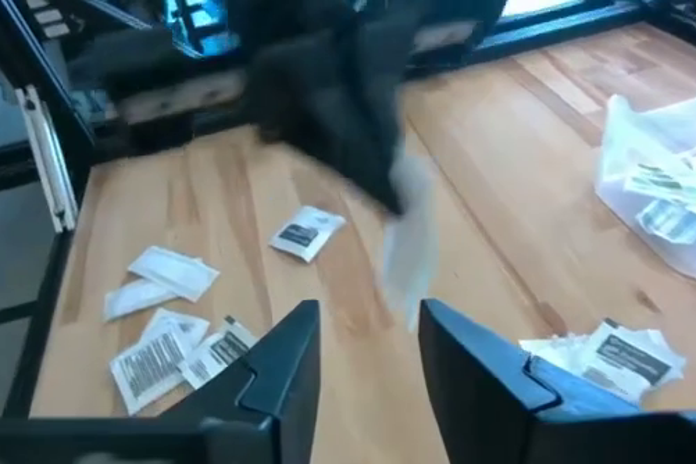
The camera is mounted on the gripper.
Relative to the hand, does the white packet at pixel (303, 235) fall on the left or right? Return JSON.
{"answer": "left"}
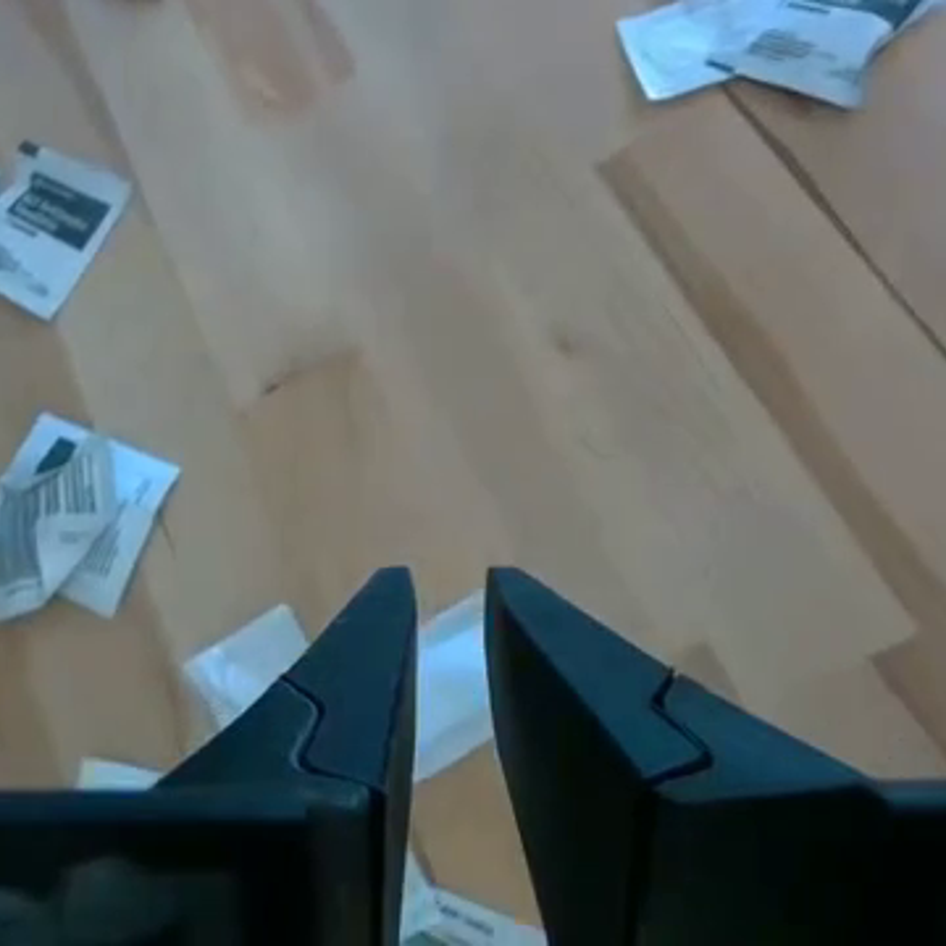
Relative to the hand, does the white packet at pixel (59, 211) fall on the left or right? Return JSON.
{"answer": "left"}
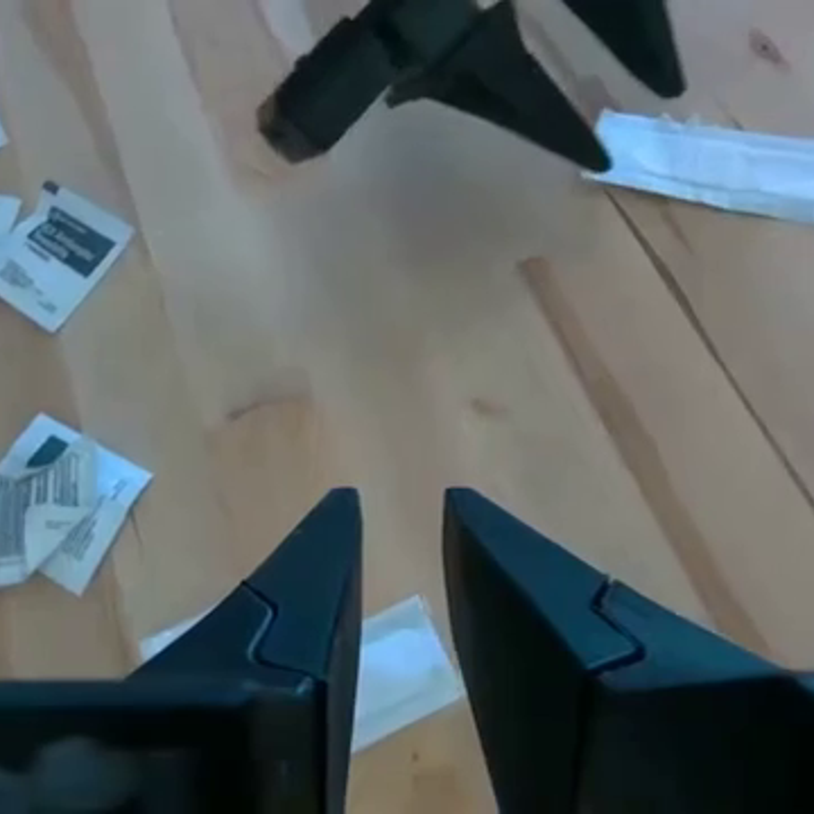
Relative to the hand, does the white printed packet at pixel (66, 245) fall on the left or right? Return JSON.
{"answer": "left"}
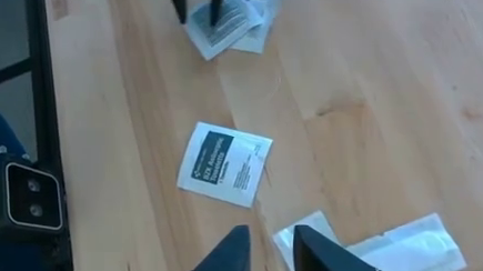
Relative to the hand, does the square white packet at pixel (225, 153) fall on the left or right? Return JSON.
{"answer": "left"}
